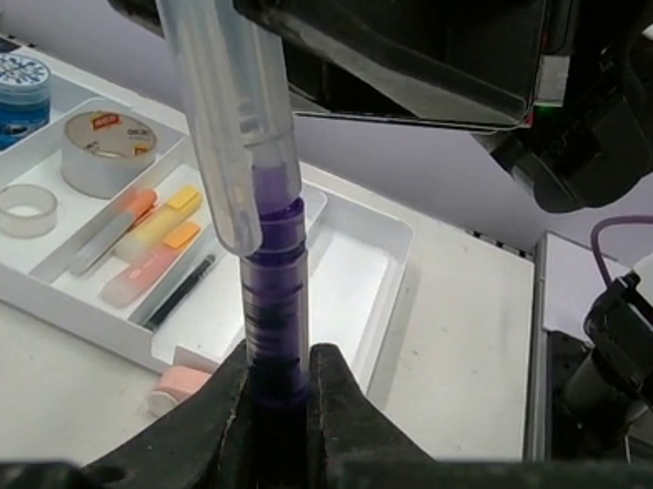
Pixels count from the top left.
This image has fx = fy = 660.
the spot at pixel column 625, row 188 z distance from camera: 258 mm
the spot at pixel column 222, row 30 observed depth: 69 mm
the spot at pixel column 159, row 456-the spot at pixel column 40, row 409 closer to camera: the spot at pixel column 159, row 456
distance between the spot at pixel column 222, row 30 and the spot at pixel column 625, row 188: 227 mm
